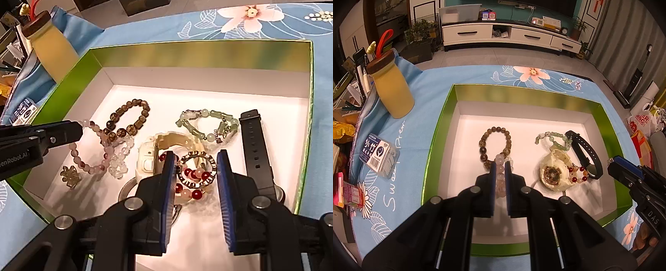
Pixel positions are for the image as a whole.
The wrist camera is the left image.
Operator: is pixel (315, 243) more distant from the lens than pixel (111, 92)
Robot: No.
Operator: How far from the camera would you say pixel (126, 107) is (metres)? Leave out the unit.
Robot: 0.303
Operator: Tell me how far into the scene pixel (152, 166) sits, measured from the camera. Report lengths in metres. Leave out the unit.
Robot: 0.186
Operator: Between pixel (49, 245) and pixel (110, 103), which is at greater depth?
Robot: pixel (110, 103)
